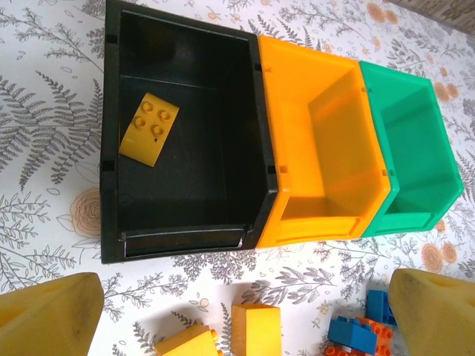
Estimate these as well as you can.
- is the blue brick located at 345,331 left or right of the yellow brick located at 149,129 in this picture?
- Right.
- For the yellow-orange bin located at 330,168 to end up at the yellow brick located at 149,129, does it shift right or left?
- Left.
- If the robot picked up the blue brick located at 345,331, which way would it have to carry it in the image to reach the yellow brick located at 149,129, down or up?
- Up.
